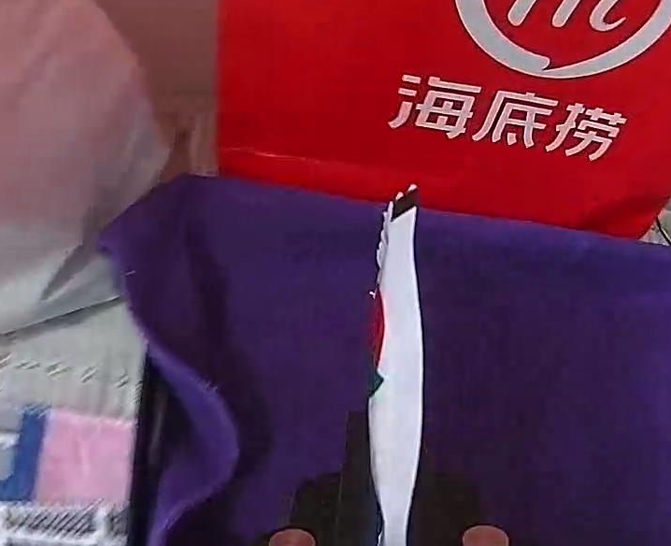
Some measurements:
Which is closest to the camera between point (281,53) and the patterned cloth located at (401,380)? The patterned cloth located at (401,380).
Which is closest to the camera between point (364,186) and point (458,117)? Point (458,117).
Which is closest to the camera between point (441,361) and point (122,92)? Point (122,92).
